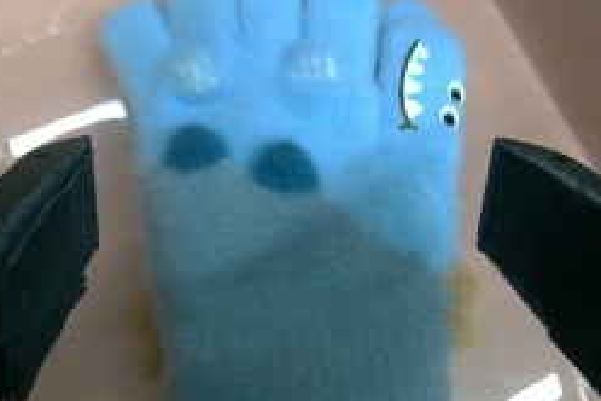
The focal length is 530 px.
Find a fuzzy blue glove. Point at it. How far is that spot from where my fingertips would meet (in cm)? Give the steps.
Where the fingertips would meet: at (288, 170), depth: about 11.4 cm
Fuzzy blue glove: at (288, 88), depth: about 13.7 cm
Forward = object depth - fingertip depth = 13.7 - 11.4 = 2.3 cm
Right of the fingertips: about 0.2 cm
Down from the fingertips: about -2.0 cm
Distance = sqrt(forward^2 + right^2 + down^2) = sqrt(2.3^2 + 0.2^2 + (-2.0)^2) = 3.1 cm
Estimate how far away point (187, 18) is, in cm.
14.4
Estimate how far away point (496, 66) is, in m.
0.156
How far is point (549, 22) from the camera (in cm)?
15.0
